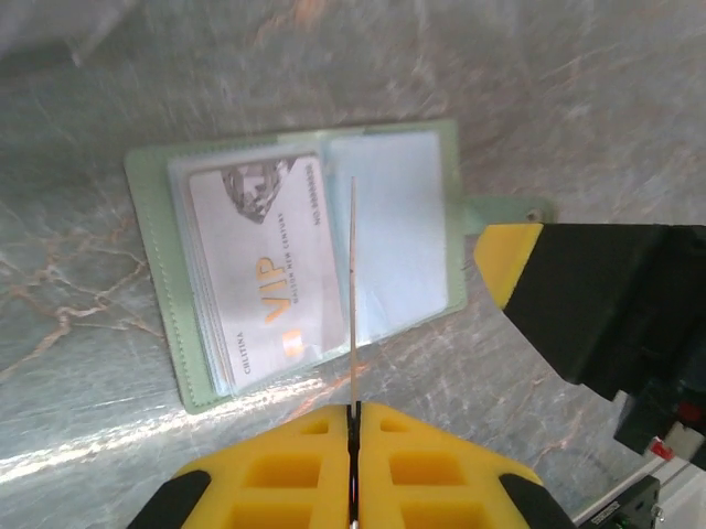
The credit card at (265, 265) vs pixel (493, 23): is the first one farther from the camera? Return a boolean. False
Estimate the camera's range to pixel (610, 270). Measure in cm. Around 14 cm.
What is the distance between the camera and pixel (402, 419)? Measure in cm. Around 8 cm.
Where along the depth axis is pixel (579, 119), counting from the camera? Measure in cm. Around 29 cm.
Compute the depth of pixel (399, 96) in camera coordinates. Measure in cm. Around 21 cm.
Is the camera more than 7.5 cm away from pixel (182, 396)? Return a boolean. True
